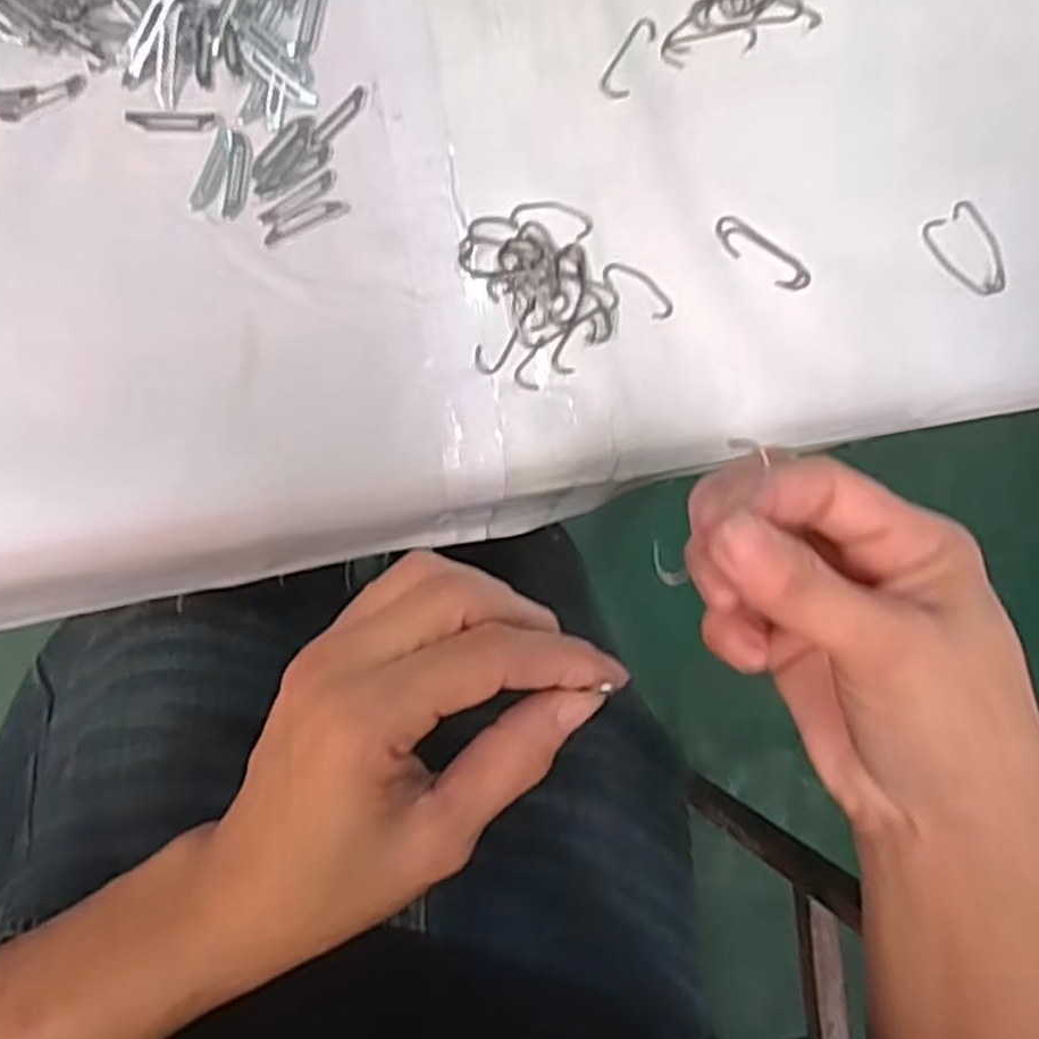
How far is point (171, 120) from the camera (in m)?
0.324
